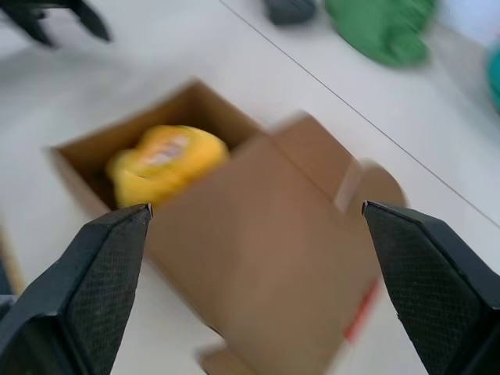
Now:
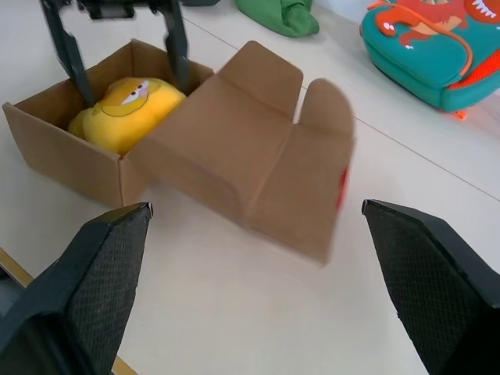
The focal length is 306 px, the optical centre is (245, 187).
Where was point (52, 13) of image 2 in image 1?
moved
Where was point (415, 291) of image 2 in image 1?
on the gripper
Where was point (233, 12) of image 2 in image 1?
[327, 33]
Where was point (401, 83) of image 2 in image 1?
out of view
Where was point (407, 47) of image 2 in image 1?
out of view
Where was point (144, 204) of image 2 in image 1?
on the gripper
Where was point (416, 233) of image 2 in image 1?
on the gripper
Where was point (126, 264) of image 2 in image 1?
on the gripper
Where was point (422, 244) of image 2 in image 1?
on the gripper
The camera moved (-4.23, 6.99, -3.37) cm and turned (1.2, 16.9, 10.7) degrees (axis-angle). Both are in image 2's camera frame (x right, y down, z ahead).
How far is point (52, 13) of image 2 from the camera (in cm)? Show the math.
In image 1: it moved, so can't triangulate
Depth ≈ 21.2 cm
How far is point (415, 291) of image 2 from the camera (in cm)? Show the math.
In image 1: it moves with the camera, so can't triangulate
Depth ≈ 7.2 cm
